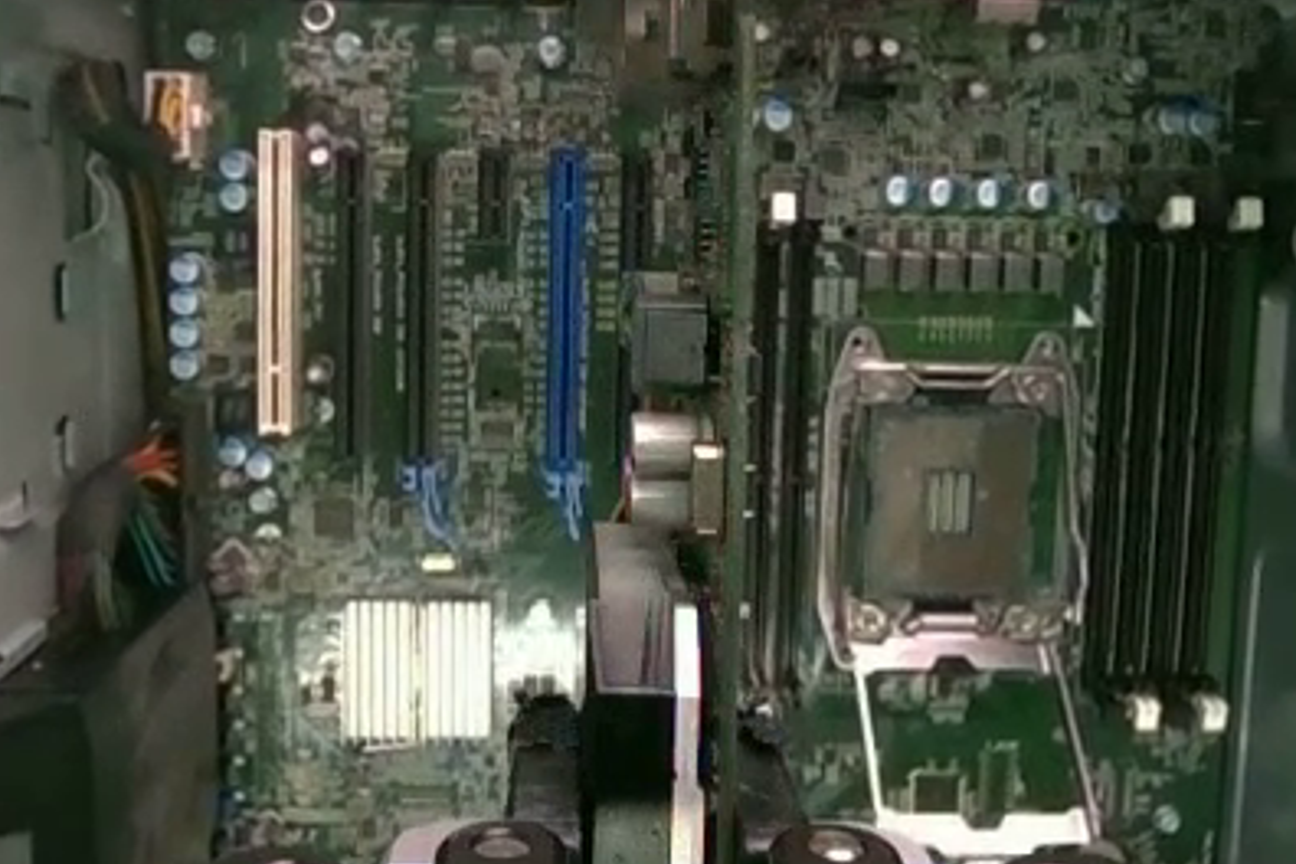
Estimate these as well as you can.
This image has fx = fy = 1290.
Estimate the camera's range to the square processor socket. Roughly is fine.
382 millimeters.

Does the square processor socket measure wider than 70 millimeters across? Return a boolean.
False

